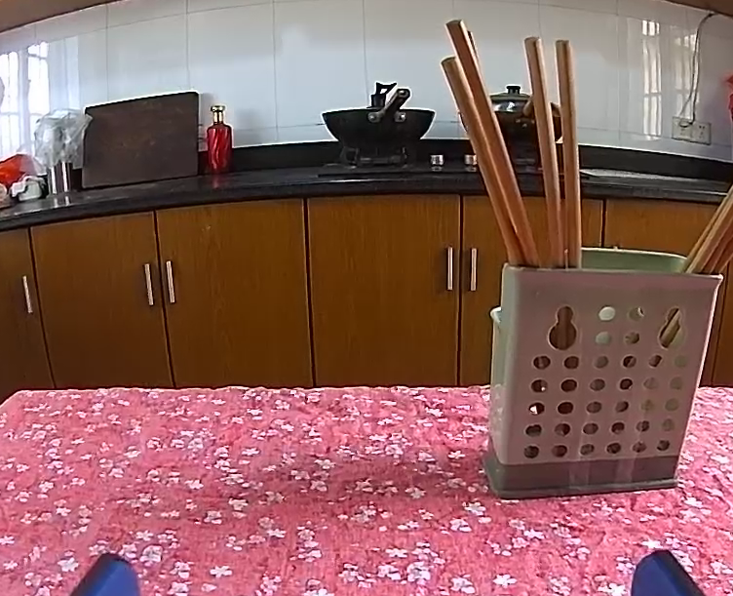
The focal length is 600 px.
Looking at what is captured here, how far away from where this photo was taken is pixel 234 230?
1465 millimetres

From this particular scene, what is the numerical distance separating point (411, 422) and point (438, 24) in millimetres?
1785

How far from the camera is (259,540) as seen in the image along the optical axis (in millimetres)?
308

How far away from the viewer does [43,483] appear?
1.193 feet

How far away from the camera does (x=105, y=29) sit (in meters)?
1.868

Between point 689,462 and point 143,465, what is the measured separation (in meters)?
0.391

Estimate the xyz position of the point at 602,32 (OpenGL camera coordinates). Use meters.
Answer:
(0.825, 0.986, -1.897)

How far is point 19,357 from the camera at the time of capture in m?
1.529

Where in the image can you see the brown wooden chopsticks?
(548, 148)

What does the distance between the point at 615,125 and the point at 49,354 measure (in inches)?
78.46

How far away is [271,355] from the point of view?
1.546 meters

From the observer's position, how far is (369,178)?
1.466m

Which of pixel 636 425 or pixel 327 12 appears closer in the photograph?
pixel 636 425

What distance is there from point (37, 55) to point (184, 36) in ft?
1.943

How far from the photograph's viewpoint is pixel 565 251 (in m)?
0.304

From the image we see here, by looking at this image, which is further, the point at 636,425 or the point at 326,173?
the point at 326,173

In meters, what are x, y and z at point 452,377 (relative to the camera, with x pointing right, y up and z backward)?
(0.229, -0.211, -1.575)

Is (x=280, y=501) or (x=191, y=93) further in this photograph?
(x=191, y=93)
